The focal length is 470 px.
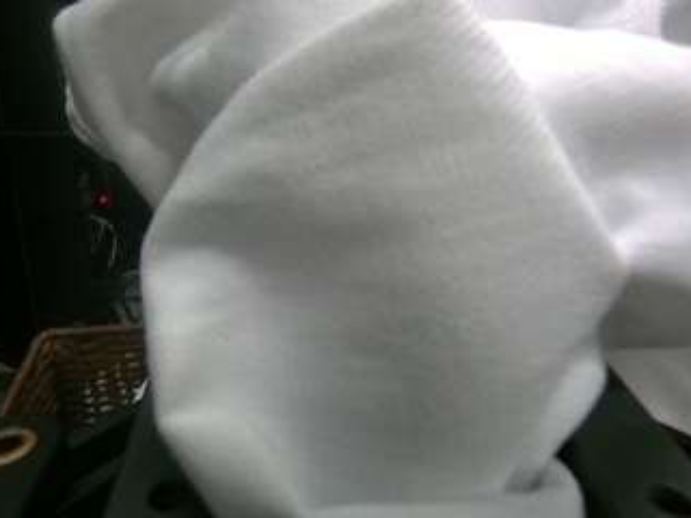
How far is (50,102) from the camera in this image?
3.079 ft

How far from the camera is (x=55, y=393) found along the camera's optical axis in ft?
1.073

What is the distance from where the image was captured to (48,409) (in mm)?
313

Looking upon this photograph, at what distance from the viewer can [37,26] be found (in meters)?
0.876

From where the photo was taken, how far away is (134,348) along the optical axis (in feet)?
1.138

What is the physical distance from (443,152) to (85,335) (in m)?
0.347

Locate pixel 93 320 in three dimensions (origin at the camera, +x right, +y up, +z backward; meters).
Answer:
(-0.792, -0.194, -1.413)

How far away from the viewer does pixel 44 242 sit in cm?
115.1

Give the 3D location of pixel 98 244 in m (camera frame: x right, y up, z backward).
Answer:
(-0.890, 0.051, -1.617)

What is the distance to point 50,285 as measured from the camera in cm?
119.9

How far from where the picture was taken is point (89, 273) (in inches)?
52.44

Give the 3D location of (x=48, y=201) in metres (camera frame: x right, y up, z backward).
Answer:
(-0.757, 0.146, -1.133)

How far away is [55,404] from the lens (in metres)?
0.326
